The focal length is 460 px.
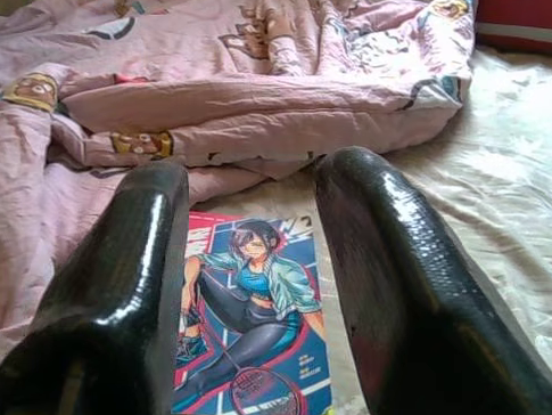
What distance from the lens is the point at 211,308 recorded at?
13.95 inches

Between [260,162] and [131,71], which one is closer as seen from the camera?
[260,162]

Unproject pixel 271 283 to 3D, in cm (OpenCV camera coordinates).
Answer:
(-0.4, 6.3, 38.2)

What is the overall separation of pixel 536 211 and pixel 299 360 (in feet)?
1.19

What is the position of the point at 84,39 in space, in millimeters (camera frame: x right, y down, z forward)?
(-319, -280, 735)

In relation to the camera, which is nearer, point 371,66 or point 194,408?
point 194,408

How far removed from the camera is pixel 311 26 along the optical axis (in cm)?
91.8

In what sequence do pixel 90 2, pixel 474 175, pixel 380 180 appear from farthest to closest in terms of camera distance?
pixel 90 2, pixel 474 175, pixel 380 180

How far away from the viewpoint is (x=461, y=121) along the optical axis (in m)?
0.71

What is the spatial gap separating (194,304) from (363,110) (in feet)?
1.06

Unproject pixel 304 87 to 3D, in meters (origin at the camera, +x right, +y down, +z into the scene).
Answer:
(0.033, -0.141, 0.539)

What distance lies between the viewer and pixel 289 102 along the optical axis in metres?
0.52

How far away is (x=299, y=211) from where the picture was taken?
1.590 ft

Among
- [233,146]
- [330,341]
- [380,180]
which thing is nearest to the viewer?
[380,180]

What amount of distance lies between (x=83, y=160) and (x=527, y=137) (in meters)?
0.61

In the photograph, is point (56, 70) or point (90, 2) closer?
point (56, 70)

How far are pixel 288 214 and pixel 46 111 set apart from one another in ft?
0.86

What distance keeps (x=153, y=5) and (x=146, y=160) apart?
0.65m

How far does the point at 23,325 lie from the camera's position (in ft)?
0.94

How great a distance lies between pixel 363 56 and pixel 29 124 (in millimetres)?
627

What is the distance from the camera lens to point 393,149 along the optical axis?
60.7cm

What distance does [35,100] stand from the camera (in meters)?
0.43

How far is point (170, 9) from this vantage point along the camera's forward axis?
0.91 metres
